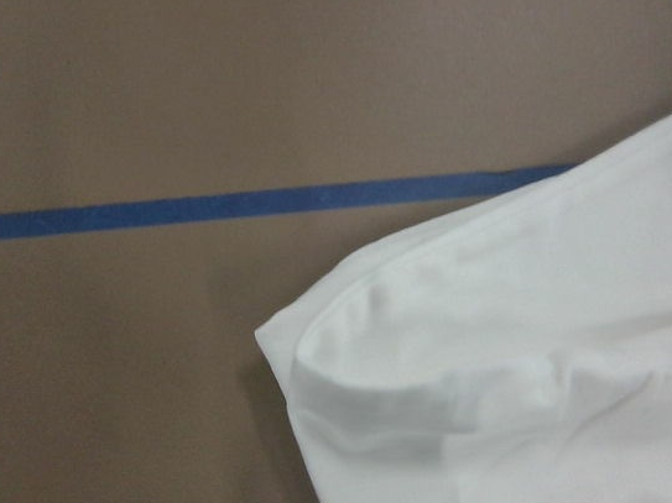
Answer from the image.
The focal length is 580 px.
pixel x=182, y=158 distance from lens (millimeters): 228
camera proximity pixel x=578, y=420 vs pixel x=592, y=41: pixel x=578, y=420
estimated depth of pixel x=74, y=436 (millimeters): 209
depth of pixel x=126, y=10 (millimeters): 237
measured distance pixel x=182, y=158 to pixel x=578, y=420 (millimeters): 176
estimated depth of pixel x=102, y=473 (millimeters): 208
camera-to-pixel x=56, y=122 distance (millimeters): 228
